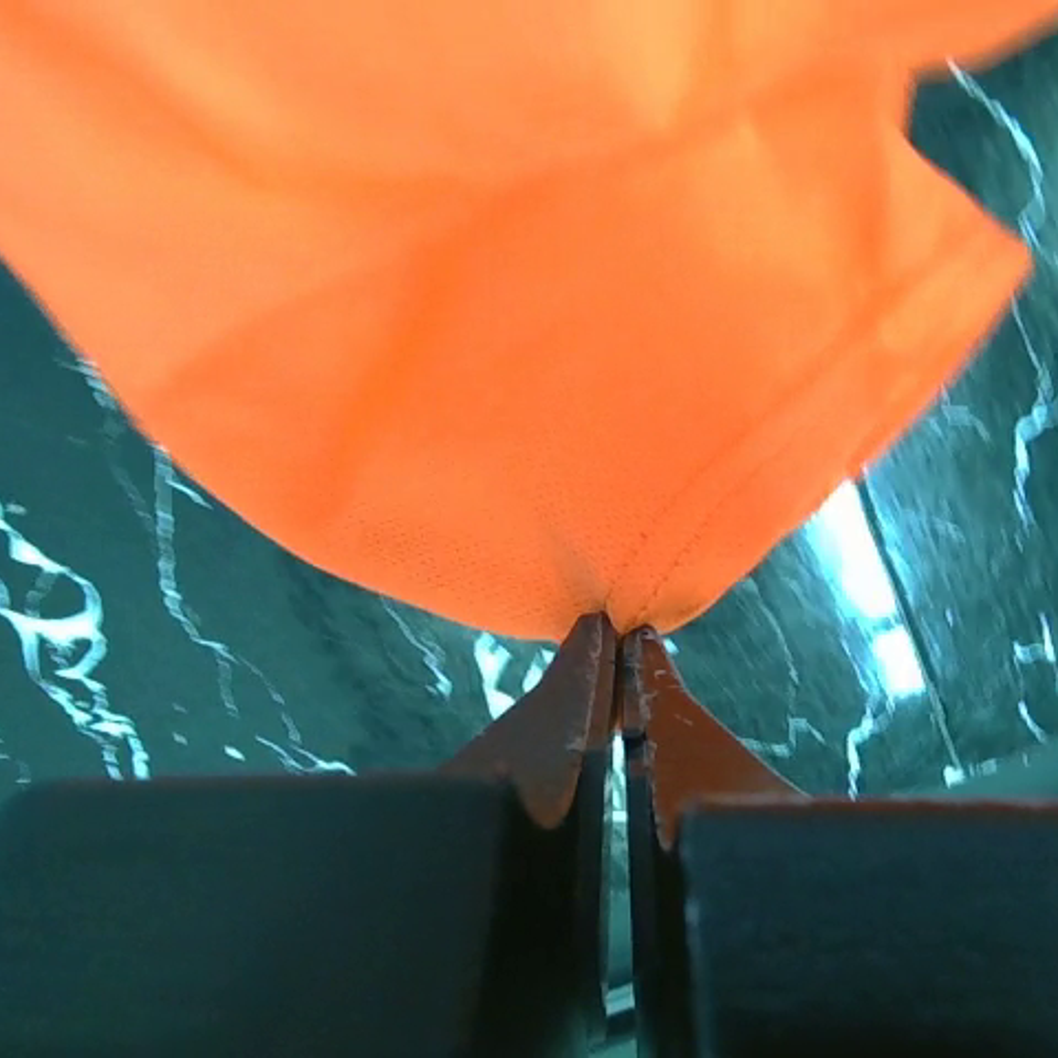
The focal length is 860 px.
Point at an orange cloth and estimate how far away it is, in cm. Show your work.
Position in the image: (525, 303)
Edges: (54, 319), (995, 319)
Apparent span = 995 − 54 = 941 px
Real span ≈ 21.6 cm
Depth = focal length × real span / apparent span = 860 × 21.6 / 941 = 19.7 cm
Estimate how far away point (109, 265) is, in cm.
19.2
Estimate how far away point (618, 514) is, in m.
0.190
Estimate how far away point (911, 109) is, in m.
0.187
